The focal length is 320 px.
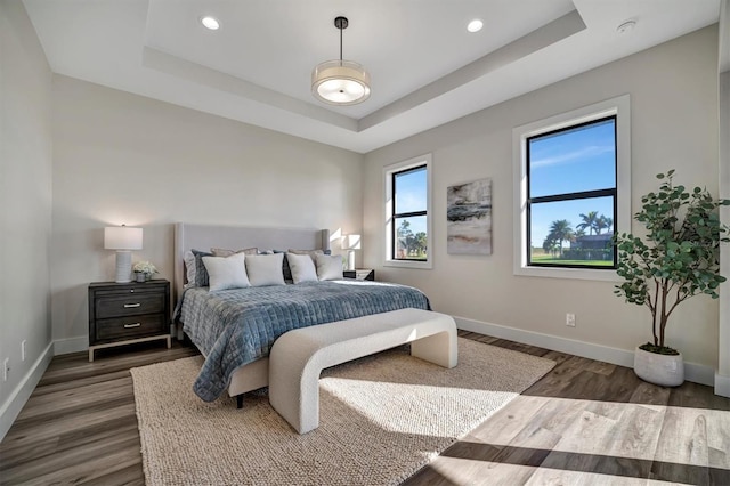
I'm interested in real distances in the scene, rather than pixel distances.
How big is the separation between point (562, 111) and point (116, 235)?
469cm

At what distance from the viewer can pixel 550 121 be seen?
3.39 meters

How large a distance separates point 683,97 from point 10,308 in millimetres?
5124

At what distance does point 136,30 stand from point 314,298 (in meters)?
2.59

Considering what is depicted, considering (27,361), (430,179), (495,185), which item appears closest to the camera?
(27,361)

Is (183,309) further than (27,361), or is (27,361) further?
(183,309)

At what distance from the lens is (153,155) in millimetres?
3715

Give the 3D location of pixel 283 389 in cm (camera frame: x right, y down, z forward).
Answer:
(-51, 91, 199)

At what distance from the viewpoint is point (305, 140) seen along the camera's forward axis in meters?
5.00

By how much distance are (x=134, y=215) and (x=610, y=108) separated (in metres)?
5.01

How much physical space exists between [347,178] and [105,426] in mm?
4428

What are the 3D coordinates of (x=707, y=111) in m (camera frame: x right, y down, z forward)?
(2.69, -1.03, 2.52)

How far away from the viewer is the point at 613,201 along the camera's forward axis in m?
3.04

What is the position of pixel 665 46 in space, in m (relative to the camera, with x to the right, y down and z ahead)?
(2.55, -1.67, 2.71)

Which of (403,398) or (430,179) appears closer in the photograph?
(403,398)

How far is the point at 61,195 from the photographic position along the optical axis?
10.5 feet

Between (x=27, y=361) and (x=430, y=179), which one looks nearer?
(x=27, y=361)

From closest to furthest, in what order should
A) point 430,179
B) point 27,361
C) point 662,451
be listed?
point 662,451 < point 27,361 < point 430,179

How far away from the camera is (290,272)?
13.2ft

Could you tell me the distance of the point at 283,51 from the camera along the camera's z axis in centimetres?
313

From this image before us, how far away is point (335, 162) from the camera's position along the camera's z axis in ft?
17.7

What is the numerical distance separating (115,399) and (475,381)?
266cm

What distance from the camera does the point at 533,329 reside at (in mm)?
3521
